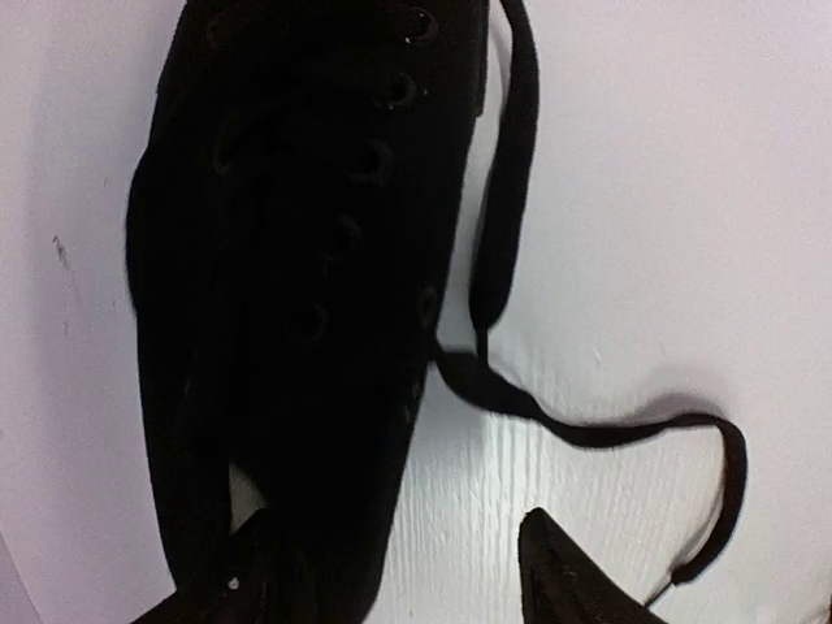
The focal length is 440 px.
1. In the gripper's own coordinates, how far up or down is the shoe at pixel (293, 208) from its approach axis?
Move the gripper 63 mm up.
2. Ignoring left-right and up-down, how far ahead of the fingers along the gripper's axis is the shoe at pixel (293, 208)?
45 mm.
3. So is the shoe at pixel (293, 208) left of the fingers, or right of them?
Should be left.
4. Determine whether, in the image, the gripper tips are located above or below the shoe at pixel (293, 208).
The gripper tips appear below the shoe at pixel (293, 208) in the image.
